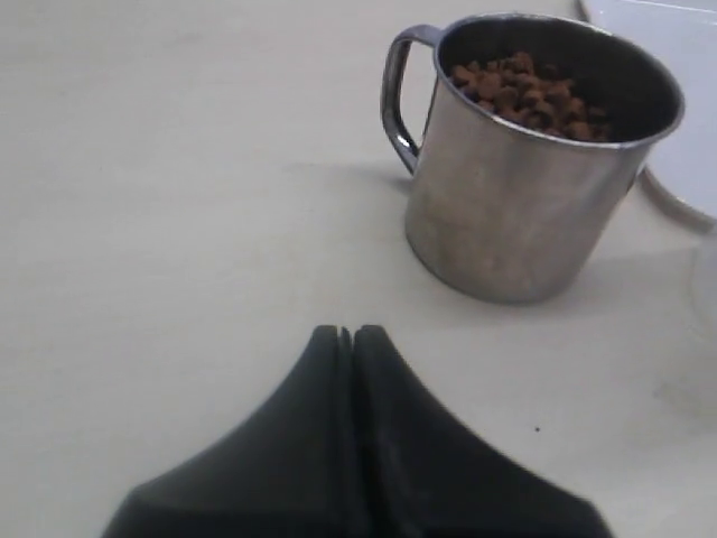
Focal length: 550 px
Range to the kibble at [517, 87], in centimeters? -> roughly 19.6 cm
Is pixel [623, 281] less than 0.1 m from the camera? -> no
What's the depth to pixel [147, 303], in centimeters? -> roughly 20.3 cm
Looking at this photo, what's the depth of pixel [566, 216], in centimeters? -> roughly 18.4 cm
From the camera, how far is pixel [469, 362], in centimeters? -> roughly 19.7 cm
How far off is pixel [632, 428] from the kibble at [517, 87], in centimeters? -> roughly 12.2 cm
